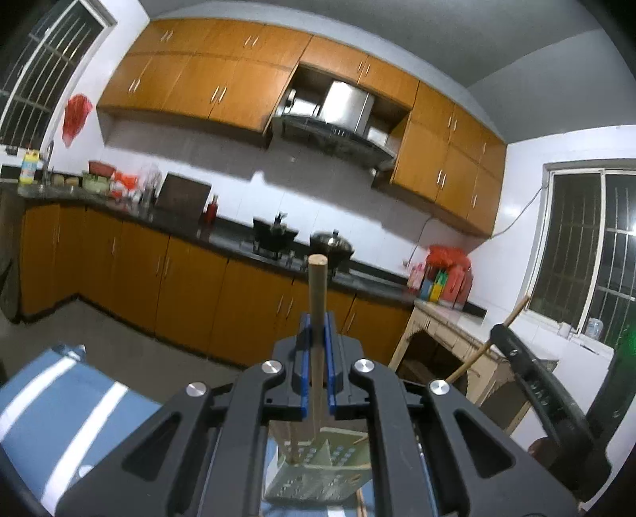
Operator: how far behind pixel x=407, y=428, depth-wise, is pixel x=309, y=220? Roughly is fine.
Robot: 6 ft
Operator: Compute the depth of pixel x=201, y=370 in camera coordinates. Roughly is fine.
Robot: 4 ft
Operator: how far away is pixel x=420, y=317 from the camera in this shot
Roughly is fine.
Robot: 4 ft
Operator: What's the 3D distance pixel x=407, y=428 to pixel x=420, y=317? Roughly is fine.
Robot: 5 ft
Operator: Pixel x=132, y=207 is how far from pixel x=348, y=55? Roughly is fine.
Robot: 6 ft
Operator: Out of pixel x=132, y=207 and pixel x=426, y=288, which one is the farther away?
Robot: pixel x=426, y=288
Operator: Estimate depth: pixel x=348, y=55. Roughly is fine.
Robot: 4 ft
